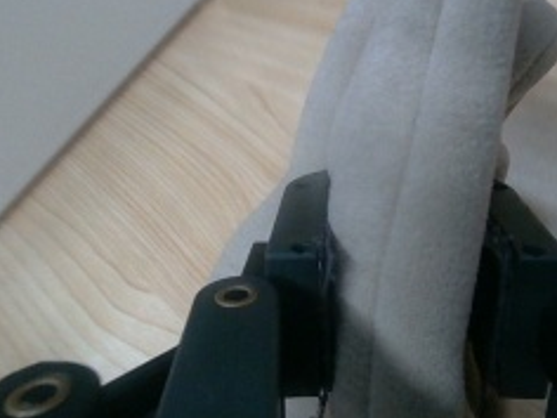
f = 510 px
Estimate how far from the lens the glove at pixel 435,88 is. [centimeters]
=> 7.2 centimeters
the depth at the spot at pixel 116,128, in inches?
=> 10.4 inches
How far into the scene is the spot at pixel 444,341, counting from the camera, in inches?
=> 2.8 inches
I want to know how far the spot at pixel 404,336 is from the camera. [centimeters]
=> 7.4 centimeters
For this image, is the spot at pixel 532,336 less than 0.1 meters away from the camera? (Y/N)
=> Y
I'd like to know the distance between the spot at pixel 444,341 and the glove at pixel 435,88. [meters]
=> 0.037 meters
